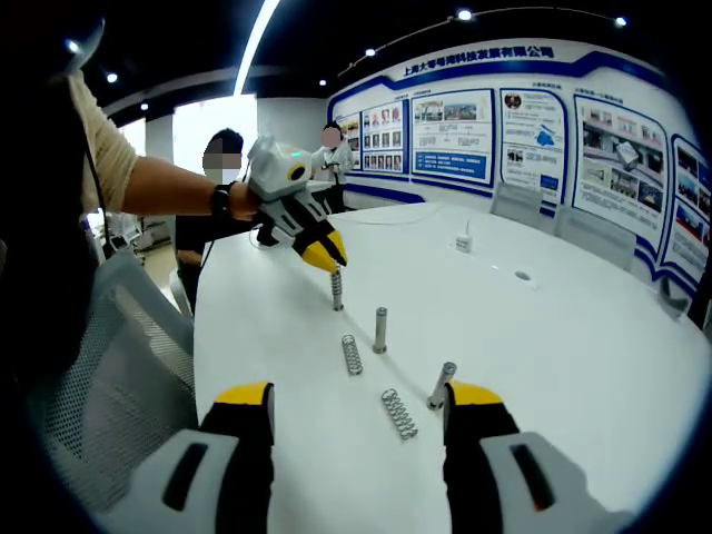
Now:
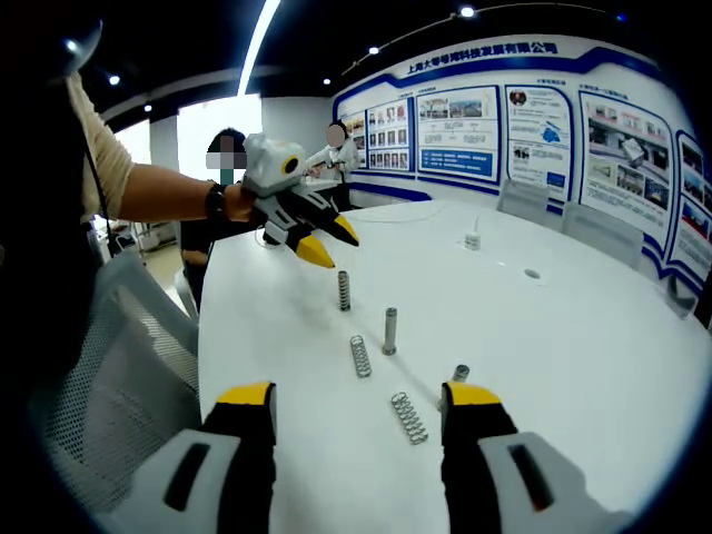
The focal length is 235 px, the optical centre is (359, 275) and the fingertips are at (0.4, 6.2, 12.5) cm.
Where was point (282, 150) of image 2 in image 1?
[289, 157]
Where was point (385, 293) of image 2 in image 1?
[377, 294]
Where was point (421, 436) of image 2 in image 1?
[410, 431]
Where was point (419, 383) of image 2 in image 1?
[409, 380]
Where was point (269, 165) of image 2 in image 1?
[276, 171]
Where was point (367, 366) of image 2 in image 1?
[358, 364]
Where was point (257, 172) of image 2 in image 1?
[263, 177]
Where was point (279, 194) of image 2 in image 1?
[284, 198]
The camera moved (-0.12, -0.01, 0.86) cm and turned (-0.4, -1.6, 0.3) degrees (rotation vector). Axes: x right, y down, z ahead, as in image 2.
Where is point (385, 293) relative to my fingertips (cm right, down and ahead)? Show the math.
Same point in image 1: (377, 294)
Lens distortion: small
Without the rotation = (377, 294) rotated by (0.4, 1.6, -0.3) degrees = (384, 292)
Disparity in x = 384 - 385 = -1 px, too small to triangulate
Depth ≈ 36.8 cm
Right of the camera = (x - centre x) * depth / focal length = (385 - 359) * 36.8 / 235 = 4.1 cm
Down from the camera = (y - centre y) * depth / focal length = (293 - 275) * 36.8 / 235 = 2.8 cm
Offset = (right, down, depth) - fingertips = (4.1, 2.8, 36.8) - (0.4, 6.2, 12.5) = (3.7, -3.4, 24.3) cm
Would closing now pinch that exact spot? no
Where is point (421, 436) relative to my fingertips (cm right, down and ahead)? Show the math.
Same point in image 1: (410, 431)
Lens distortion: too large to triangulate
Depth ≈ 15.4 cm
Right of the camera ≈ 5.0 cm
Down from the camera ≈ 13.2 cm
Offset = (right, down, depth) - fingertips = (5.0, 13.2, 15.4) - (0.4, 6.2, 12.5) = (4.6, 7.0, 2.9) cm
Would closing now pinch that exact spot? no
